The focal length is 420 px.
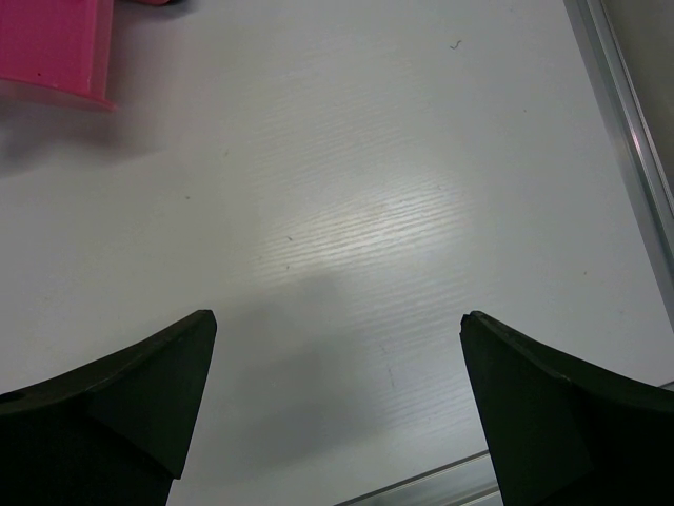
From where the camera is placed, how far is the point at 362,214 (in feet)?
0.97

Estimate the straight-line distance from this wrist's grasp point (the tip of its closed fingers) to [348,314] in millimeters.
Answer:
146

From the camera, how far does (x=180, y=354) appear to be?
11.7 centimetres

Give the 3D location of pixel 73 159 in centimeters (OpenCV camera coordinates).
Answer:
(-18.9, -6.8, 28.5)

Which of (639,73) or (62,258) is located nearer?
(62,258)

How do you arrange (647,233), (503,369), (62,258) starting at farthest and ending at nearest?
(647,233) → (62,258) → (503,369)

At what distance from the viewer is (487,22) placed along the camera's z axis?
12.14 inches

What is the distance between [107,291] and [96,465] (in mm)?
238

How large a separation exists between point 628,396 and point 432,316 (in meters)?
0.23

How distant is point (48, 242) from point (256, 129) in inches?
6.43

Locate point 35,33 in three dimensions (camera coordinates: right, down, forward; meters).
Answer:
(-0.152, -0.110, 0.201)

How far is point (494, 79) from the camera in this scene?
307 mm

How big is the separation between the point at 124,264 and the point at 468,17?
0.31 m

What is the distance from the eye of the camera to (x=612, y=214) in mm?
309

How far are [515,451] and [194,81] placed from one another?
298mm

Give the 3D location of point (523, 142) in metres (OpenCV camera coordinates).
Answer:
(0.134, -0.086, 0.307)

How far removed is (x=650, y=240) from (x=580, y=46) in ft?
0.52

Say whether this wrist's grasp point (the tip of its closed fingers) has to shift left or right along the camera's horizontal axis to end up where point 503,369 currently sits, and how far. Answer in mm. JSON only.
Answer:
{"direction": "right", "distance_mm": 46}

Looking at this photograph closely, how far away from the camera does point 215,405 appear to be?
0.938 feet

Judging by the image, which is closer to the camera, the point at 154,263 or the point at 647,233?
the point at 154,263

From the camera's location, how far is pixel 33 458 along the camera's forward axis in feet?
0.20

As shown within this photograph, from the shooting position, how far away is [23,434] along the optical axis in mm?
60

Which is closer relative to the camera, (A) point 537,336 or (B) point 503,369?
(B) point 503,369

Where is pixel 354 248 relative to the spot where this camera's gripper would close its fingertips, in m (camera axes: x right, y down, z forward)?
(0.010, -0.029, 0.147)

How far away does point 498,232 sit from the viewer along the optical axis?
0.30m

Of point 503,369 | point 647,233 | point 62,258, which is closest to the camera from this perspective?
point 503,369

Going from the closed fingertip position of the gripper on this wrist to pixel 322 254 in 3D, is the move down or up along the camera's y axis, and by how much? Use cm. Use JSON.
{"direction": "up", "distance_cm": 2.4}
